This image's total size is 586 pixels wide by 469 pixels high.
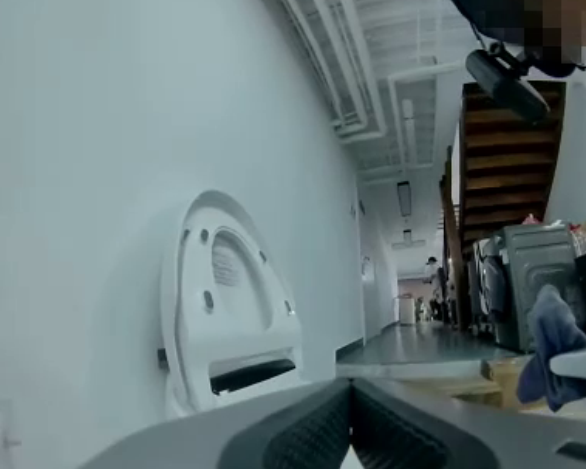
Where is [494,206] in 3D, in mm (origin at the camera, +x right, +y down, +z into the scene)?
(2490, -435, 2261)

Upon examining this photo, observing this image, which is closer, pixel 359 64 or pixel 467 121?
pixel 359 64

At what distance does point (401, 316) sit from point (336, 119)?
350.5cm

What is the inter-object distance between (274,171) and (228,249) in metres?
0.601

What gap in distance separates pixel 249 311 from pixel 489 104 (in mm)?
2825

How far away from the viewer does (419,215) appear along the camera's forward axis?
4.106m

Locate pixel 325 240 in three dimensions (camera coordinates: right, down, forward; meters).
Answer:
(0.227, 0.042, 1.639)

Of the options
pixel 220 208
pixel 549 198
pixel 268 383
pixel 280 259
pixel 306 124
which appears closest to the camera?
pixel 268 383

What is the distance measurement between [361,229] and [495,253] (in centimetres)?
168.0

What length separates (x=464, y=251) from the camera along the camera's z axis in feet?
8.932

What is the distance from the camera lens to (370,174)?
3211mm

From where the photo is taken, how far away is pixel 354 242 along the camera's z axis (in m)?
2.407

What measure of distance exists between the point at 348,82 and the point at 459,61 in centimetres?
96.4

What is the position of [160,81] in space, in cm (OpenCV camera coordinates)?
(-40.8, -45.5, 62.0)

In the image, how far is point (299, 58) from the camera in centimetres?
166.7

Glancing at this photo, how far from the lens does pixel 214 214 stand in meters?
0.665

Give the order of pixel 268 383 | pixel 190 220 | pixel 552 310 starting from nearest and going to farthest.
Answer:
pixel 552 310
pixel 268 383
pixel 190 220

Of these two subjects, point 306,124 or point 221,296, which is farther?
point 306,124

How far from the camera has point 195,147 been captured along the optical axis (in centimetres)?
73.8

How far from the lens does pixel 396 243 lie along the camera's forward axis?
4027 millimetres

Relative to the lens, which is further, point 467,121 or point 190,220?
point 467,121

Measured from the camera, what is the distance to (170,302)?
1.344 feet

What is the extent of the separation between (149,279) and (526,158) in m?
3.359
